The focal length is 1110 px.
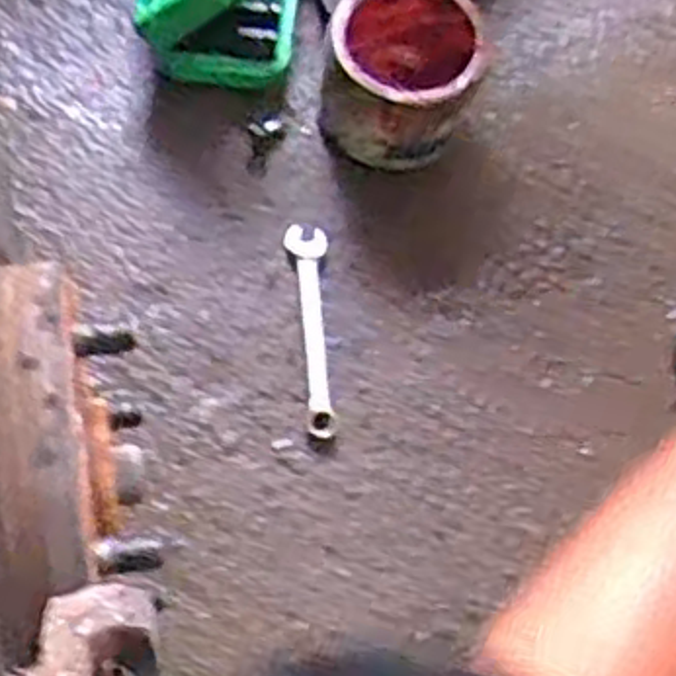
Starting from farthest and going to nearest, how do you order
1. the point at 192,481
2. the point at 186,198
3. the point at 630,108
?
the point at 630,108, the point at 186,198, the point at 192,481

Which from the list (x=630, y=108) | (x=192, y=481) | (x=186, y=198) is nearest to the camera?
(x=192, y=481)

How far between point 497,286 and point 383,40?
19.9cm

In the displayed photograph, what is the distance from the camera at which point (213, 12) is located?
746 mm

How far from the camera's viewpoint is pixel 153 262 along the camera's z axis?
73.8 cm

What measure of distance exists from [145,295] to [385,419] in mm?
176

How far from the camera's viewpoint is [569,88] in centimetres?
84.0

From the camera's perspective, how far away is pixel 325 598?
0.663 meters

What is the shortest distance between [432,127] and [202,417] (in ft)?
0.790

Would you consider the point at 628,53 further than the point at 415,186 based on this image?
Yes

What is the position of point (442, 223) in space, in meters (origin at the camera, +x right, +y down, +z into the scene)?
(0.070, -0.077, 0.780)

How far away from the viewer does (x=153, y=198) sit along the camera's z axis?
75.6 cm

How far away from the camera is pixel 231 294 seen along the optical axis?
735 mm

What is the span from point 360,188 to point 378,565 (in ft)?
0.861

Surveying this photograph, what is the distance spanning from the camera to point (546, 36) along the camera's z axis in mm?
857

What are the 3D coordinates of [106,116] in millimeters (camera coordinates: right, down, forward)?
(-163, -155, 780)

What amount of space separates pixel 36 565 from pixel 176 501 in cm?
38.7

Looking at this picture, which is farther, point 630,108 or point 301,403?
point 630,108

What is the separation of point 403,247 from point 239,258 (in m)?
0.113

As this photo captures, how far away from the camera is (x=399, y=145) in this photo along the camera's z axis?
0.760 meters

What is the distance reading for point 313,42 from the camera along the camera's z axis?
831mm

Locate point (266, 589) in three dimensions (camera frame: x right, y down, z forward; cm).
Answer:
(-4.3, 15.1, 66.1)
